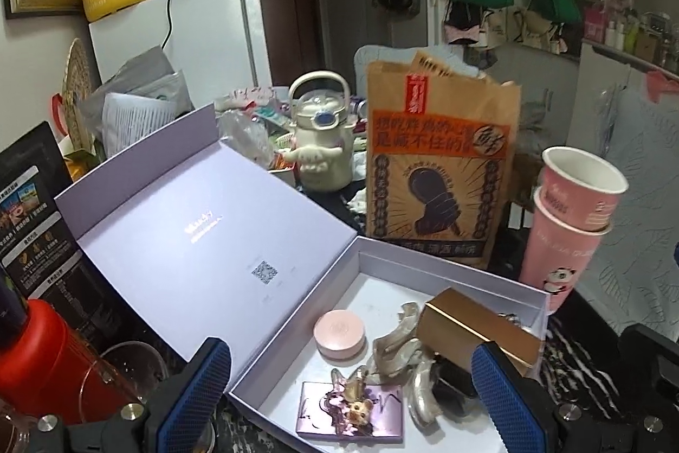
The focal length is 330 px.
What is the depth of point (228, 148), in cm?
39.3
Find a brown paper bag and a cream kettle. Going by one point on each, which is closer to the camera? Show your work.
Brown paper bag: pixel (441, 131), depth ≈ 29.4 cm
Cream kettle: pixel (321, 151), depth ≈ 48.2 cm
Comparison: 29.4 < 48.2
Closer: brown paper bag
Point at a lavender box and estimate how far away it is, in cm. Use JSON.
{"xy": [209, 246], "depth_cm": 30.6}
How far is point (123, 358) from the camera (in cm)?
21.8
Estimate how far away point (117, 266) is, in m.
0.261
